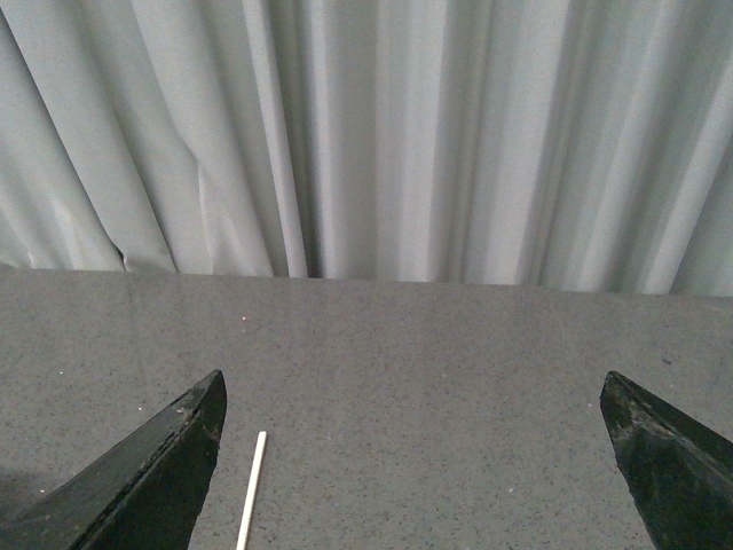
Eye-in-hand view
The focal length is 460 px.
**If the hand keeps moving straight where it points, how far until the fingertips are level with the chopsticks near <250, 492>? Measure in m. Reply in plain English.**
Along the gripper's pointing direction, the chopsticks near <250, 492> lies ahead of the fingertips by 0.169 m.

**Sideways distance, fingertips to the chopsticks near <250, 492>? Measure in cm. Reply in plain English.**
Laterally, the chopsticks near <250, 492> lies away from the gripper tips by 10.9 cm to the left.

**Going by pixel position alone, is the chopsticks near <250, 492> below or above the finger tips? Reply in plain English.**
The chopsticks near <250, 492> appears below the finger tips in the image.

